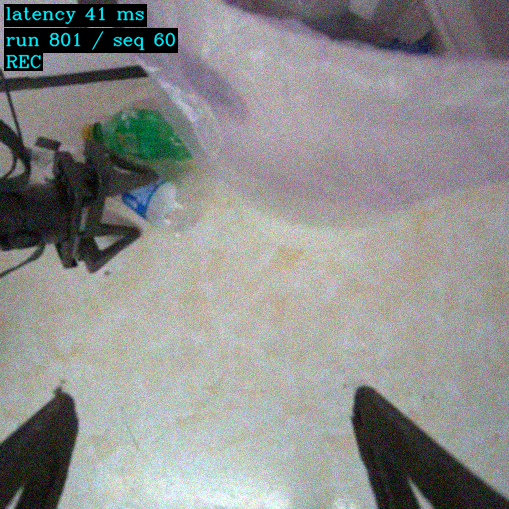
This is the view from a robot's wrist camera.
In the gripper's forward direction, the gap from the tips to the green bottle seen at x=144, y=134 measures thirty-two centimetres.
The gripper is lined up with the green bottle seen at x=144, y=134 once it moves eight centimetres to the left and four centimetres up.
